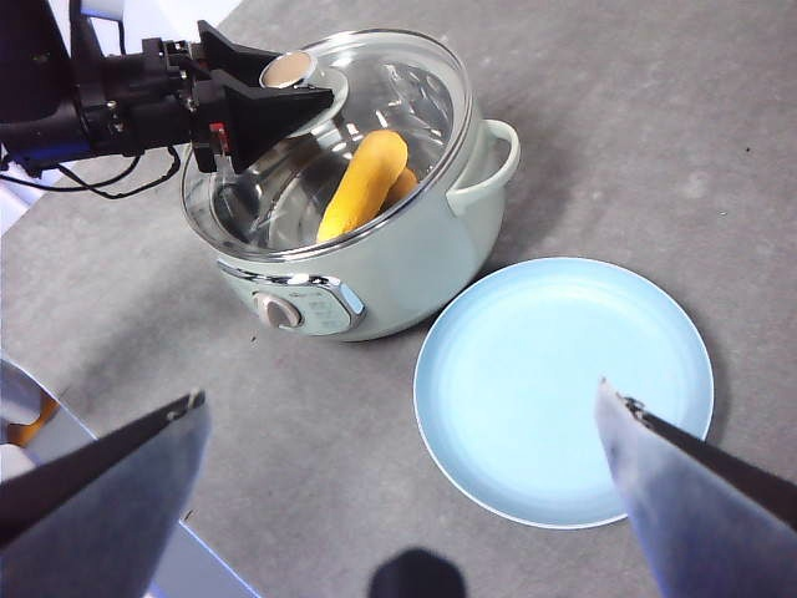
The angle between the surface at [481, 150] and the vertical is 25°.
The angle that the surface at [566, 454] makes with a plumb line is 89°.
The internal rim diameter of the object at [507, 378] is 187 millimeters.
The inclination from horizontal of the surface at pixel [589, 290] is 26°.
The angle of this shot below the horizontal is 52°.
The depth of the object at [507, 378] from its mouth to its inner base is 17 millimeters.
